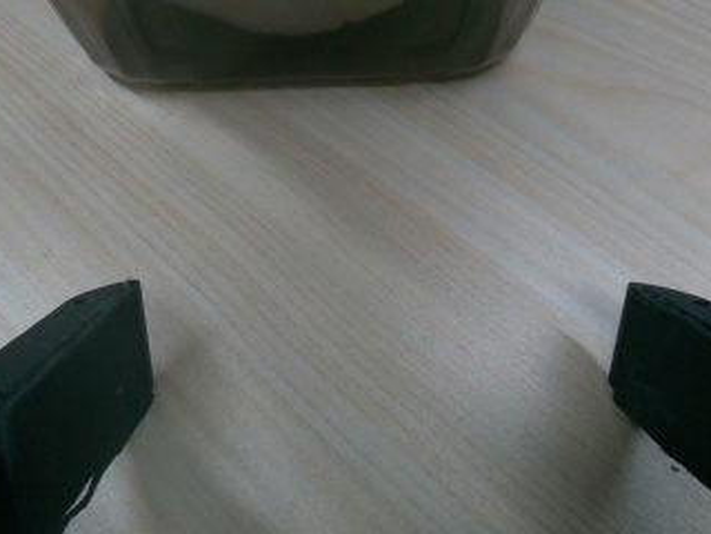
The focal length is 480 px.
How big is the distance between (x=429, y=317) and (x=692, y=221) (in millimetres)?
70

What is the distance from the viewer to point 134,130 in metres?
0.125

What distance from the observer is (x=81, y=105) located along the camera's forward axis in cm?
12.8

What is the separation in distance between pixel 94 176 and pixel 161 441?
6.8 centimetres

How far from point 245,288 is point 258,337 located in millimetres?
12

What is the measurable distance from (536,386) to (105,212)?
4.14 inches

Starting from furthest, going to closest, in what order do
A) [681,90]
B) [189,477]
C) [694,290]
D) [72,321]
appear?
[681,90] → [694,290] → [189,477] → [72,321]

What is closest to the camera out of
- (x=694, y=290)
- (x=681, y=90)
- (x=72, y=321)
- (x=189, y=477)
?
(x=72, y=321)

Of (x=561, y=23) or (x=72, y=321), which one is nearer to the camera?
(x=72, y=321)

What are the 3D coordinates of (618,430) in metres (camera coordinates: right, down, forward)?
(0.052, 0.032, 0.096)

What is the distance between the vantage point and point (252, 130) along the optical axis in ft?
0.416

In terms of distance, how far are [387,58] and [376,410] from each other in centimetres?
8.8

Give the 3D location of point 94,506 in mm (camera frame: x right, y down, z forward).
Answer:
(-48, 44, 85)

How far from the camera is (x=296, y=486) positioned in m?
0.089

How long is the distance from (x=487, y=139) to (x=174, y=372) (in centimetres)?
9.6

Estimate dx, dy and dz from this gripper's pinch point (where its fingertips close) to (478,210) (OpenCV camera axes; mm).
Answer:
(26, -22, 6)

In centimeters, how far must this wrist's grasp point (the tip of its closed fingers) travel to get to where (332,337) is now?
1.5

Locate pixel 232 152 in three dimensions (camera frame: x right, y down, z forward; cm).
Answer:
(-3.2, -3.0, 12.3)

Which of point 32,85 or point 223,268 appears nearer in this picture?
point 223,268

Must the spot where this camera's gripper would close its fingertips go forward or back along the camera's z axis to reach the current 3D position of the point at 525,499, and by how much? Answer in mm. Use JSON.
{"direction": "back", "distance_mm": 23}

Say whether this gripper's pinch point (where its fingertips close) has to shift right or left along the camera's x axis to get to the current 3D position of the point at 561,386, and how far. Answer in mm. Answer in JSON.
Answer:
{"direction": "right", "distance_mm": 38}

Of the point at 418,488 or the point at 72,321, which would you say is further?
the point at 418,488

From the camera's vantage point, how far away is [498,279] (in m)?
0.110

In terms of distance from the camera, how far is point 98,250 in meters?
0.109

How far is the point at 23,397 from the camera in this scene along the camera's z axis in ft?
0.171

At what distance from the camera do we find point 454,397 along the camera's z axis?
9.8 centimetres

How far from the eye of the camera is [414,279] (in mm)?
109
